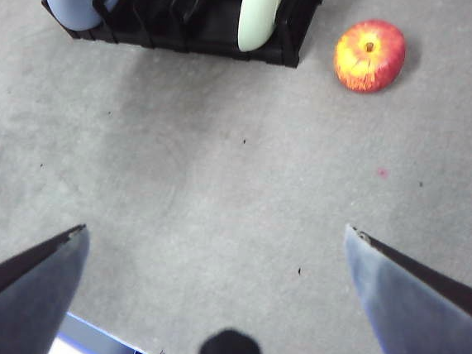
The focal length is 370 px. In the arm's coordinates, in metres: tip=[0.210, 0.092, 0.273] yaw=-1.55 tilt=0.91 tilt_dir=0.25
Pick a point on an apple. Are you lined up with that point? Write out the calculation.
Apple: pixel (369, 55)
Spot straight below the gripper: (300, 318)
Error right in the image: about 0.098 m
Error up in the image: about 0.239 m
Image right, in the arm's axes = (cos(yaw), sin(yaw)) = (cos(-1.55), sin(-1.55)) = (0.021, -1.000)
Image up, in the arm's axes = (-sin(yaw), cos(yaw)) = (1.000, 0.021)
Move = error right * image right + error up * image up = 0.098 * (0.021, -1.000) + 0.239 * (1.000, 0.021) = (0.241, -0.093) m
New position = tip + move = (0.210, 0.092) + (0.241, -0.093) = (0.451, -0.001) m
Distance to move = sqrt(0.241^2 + (-0.093)^2) = 0.258 m
Lined up (within 0.02 m)? 0.258 >= 0.02, so no
